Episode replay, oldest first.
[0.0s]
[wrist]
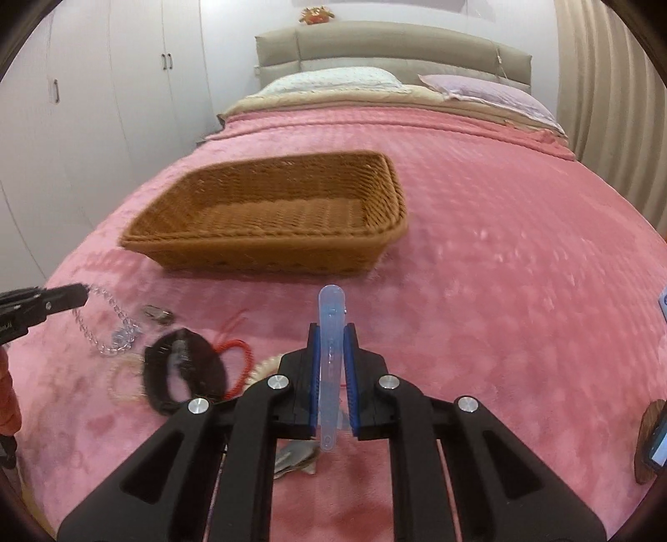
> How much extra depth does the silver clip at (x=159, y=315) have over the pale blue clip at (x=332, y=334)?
7.7 cm
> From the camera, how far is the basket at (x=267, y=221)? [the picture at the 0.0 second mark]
28.9 cm
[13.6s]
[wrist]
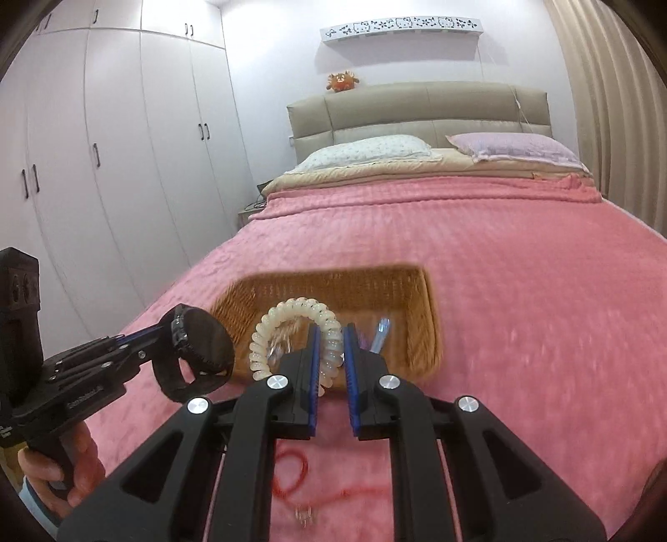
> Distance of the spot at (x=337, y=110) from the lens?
146.1 cm
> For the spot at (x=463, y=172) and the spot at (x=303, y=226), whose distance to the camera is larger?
the spot at (x=463, y=172)
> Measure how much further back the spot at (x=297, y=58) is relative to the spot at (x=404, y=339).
116.0 cm
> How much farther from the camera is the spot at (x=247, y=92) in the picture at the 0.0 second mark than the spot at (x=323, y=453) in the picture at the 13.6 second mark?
134.8 cm
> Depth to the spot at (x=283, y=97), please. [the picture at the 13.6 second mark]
164.2 cm
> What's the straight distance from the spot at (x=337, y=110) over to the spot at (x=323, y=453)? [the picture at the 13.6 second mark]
176.4 cm
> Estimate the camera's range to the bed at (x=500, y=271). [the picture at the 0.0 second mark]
21.5 cm
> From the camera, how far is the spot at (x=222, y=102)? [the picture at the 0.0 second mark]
158.8 cm
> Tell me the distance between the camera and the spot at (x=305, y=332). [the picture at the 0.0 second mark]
18.5 cm
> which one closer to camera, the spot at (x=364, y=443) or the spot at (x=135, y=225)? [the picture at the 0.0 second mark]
the spot at (x=364, y=443)
